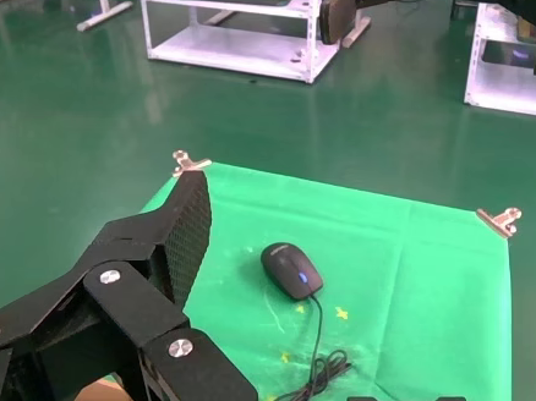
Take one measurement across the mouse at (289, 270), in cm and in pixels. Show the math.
Physical size ≈ 5.4 cm
Endpoints: (277, 283), (305, 256)
Size in pixels = √((305 - 277)² + (283 - 256)²) = 39 px
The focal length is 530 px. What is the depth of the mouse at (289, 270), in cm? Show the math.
Distance = focal length · physical size / size in pixels = 530 · 5.4 / 39 = 73.4 cm
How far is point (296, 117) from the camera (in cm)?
235.0
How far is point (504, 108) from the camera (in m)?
2.447
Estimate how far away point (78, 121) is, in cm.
224.6
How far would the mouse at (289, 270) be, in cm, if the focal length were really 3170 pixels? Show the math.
Distance = focal length · physical size / size in pixels = 3170 · 5.4 / 39 = 438.9 cm
